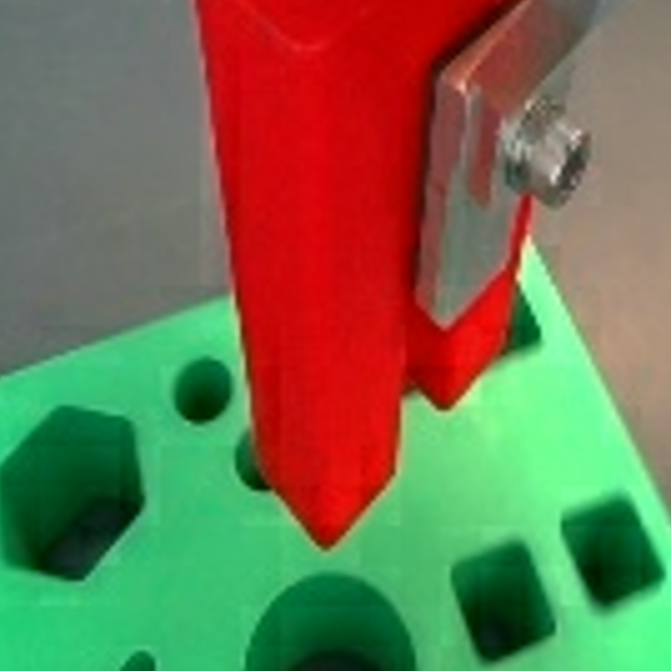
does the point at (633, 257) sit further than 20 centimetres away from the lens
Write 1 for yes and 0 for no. 1
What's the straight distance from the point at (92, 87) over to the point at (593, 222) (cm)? Approx. 27.4 centimetres.
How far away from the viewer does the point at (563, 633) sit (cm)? Approx. 23.7 centimetres.
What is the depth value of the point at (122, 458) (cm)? Approx. 29.2 centimetres.
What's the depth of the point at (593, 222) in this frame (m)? Approx. 0.385 metres.
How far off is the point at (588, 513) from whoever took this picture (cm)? Approx. 26.0 centimetres.
